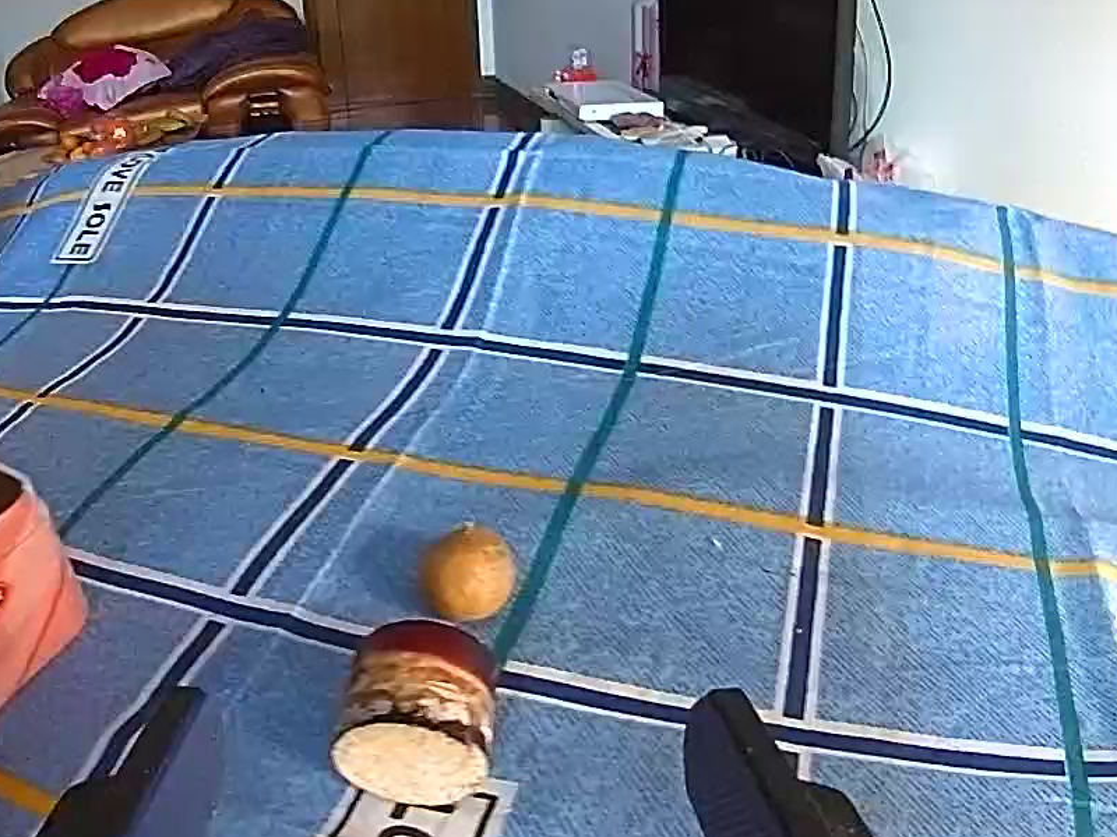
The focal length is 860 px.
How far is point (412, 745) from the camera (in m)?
0.170
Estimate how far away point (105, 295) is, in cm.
41.1
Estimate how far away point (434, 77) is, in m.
4.128
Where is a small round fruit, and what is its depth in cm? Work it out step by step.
Position in the image: (467, 572)
Opposite edges: (420, 571), (515, 571)
Span in the image = 515 − 420 = 95 px
Physical span ≈ 2.5 cm
Distance from the camera = focal length × physical span ÷ span in the image = 860 × 2.5 ÷ 95 = 22.6 cm
